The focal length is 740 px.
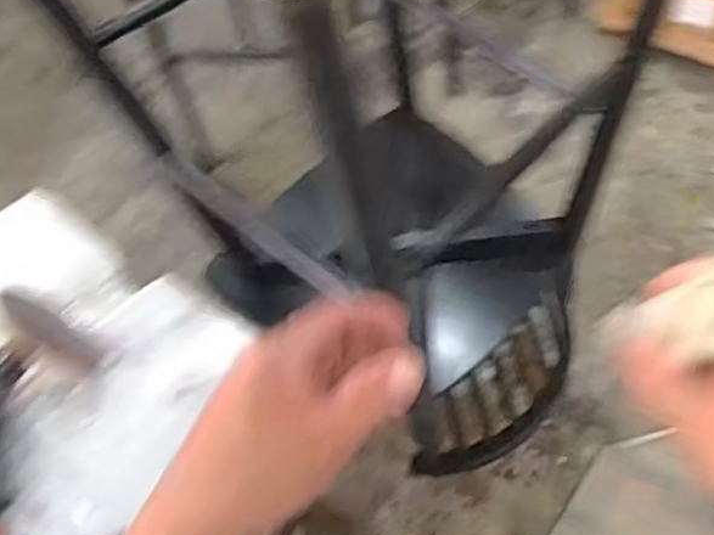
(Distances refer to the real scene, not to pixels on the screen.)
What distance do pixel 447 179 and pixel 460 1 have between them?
1.058m

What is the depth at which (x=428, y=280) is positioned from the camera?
1049 millimetres

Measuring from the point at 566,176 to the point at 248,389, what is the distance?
795mm

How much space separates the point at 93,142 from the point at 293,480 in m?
1.724

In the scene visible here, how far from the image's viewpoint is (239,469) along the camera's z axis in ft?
1.106

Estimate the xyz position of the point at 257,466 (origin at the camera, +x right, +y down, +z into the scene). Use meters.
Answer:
(-0.038, 0.084, 0.337)

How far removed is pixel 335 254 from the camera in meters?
0.924

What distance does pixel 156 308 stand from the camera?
2.943ft

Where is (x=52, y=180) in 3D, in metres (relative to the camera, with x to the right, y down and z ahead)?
(-0.666, -0.204, 1.958)

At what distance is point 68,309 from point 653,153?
130.4 centimetres

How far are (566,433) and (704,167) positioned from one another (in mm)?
755

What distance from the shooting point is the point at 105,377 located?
2.821ft

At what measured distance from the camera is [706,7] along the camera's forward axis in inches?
62.80

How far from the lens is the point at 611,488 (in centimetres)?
131.1

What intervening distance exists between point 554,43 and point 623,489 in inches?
49.17

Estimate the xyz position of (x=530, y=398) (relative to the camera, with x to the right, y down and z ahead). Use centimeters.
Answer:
(27.6, 20.7, 114.5)

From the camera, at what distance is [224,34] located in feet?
3.014

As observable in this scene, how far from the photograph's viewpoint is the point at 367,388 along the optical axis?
35.0cm
